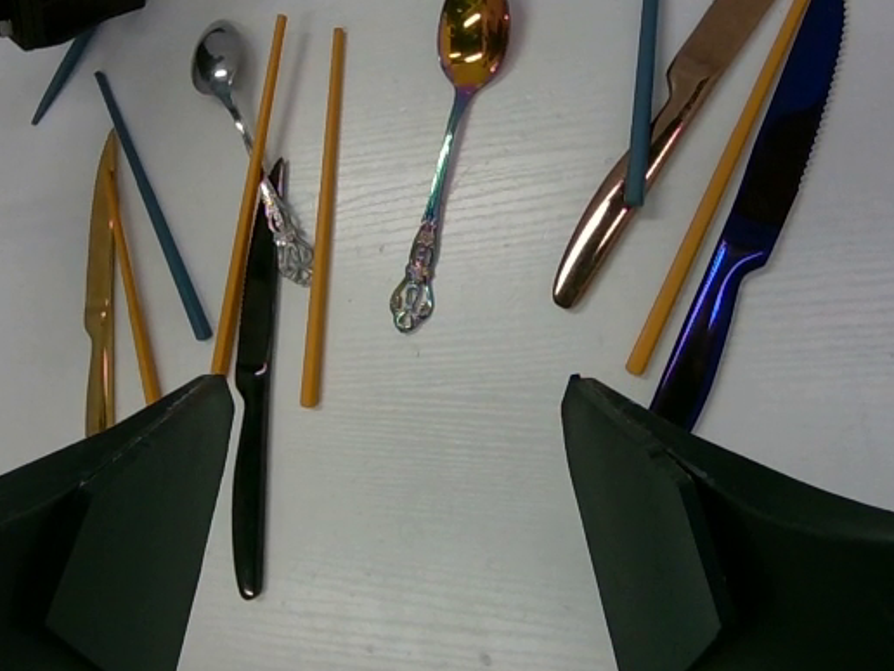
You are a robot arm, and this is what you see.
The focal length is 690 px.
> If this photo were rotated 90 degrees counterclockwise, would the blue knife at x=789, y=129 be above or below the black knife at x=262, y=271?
Above
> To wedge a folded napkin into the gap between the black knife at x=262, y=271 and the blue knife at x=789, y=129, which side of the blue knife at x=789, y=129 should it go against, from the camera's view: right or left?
Left
